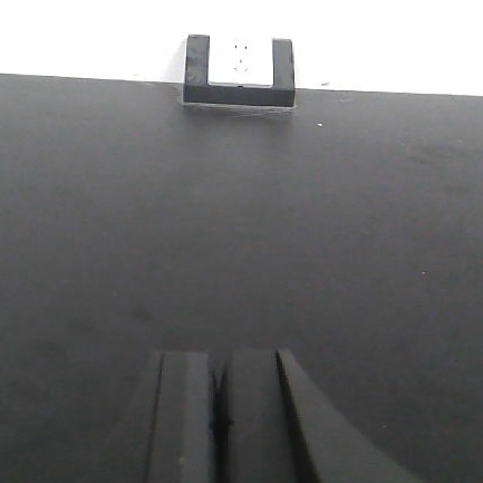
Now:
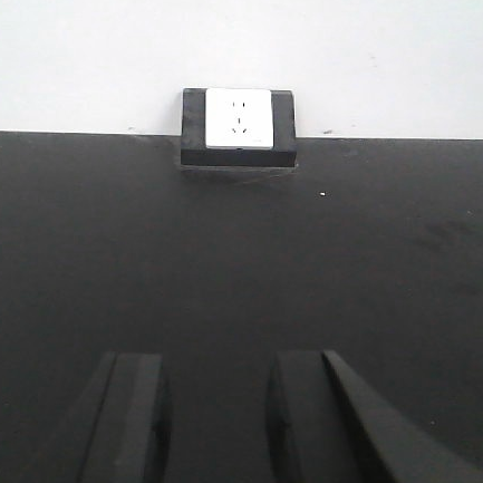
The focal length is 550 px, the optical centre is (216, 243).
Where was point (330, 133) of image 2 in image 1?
[327, 85]
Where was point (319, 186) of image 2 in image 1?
[317, 119]
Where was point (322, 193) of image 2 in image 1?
[320, 124]
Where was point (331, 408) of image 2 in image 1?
on the gripper
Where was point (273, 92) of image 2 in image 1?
[274, 39]
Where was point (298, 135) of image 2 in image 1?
[297, 82]
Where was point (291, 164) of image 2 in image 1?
[290, 104]
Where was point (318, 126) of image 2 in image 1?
[315, 77]
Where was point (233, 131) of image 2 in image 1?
[235, 69]
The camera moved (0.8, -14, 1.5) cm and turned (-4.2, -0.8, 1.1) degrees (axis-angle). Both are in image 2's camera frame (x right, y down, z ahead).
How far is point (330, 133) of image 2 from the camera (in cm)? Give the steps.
In image 1: (327, 85)
Lens distortion: small
Corrected for the turn = (327, 85) rotated by (4.2, 0.8, -1.1) degrees = (334, 38)
Parallax in y = 38 − 133 = -95 px
Pixels from centre = 38 − 243 = -205 px
Depth = (focal length × move down − pixels from centre × move ahead) / parallax = (550 × (-14) − (-205) × 1.5) / (-95) = (-7700 − (-307.5)) / (-95) = -7392.5 / (-95) = 77.8 cm
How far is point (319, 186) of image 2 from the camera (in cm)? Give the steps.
In image 1: (317, 119)
Lens distortion: small
Corrected for the turn = (317, 119) rotated by (4.2, 0.8, -1.1) degrees = (324, 73)
Parallax in y = 73 − 186 = -113 px
Pixels from centre = 73 − 243 = -170 px
Depth = (focal length × move down − pixels from centre × move ahead) / parallax = (550 × (-14) − (-170) × 1.5) / (-113) = (-7700 − (-255)) / (-113) = -7445 / (-113) = 65.9 cm
